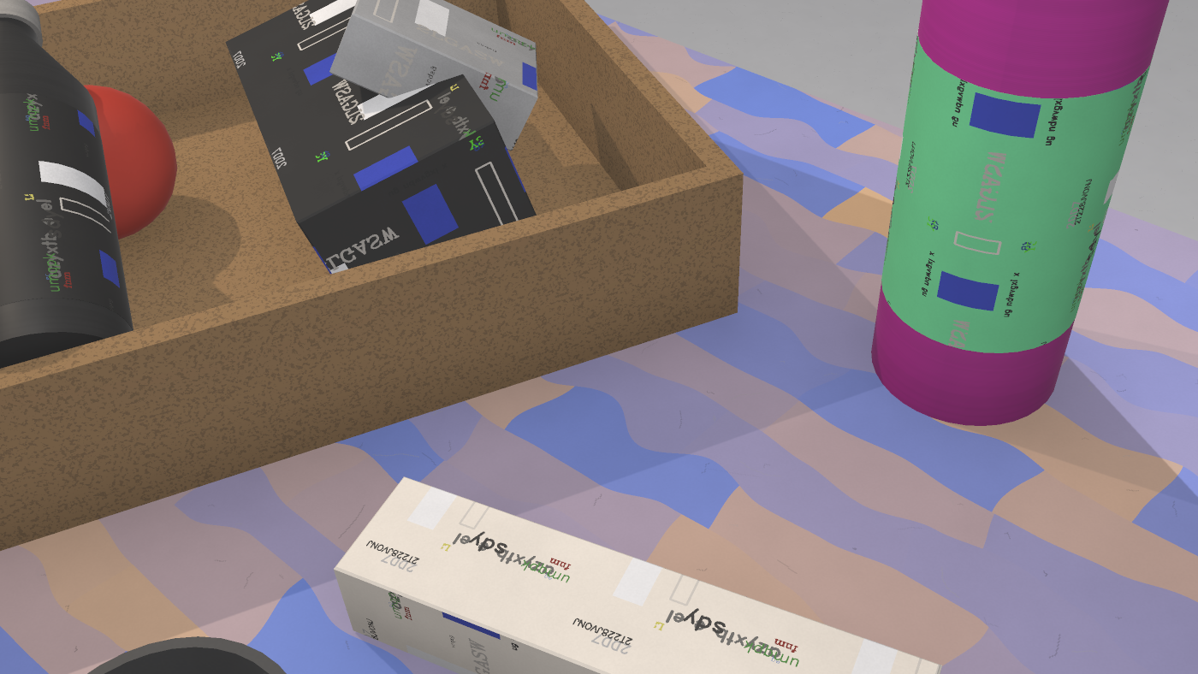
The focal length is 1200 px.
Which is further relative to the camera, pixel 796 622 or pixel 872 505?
pixel 872 505

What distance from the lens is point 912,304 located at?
18.03 inches

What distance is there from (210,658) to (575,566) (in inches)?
5.18

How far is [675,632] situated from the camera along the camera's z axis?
0.371 m

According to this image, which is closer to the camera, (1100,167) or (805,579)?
(1100,167)

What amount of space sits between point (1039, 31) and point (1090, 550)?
0.616ft

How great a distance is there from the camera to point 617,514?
1.489 feet

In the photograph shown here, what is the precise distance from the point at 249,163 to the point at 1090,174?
0.424 meters

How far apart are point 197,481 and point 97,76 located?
0.291m

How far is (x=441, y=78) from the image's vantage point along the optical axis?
1.724ft

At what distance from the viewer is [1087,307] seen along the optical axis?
1.731 ft

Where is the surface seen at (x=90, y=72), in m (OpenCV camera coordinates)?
(-0.275, -0.143, 0.648)

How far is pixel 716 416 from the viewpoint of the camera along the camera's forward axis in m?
0.489

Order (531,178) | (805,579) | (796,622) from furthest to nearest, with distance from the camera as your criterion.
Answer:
(531,178)
(805,579)
(796,622)

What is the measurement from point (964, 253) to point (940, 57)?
0.238 feet

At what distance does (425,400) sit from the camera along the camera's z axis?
49.4 cm

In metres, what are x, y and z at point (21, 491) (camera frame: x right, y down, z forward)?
(-0.212, 0.057, 0.441)

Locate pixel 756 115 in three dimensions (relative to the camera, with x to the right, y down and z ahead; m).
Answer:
(0.086, -0.121, 0.655)

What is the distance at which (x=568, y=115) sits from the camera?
2.127 feet

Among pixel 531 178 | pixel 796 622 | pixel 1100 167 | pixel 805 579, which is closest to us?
pixel 796 622

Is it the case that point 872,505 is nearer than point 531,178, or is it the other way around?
point 872,505

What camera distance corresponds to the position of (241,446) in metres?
0.470

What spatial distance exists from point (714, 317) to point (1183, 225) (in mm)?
1427
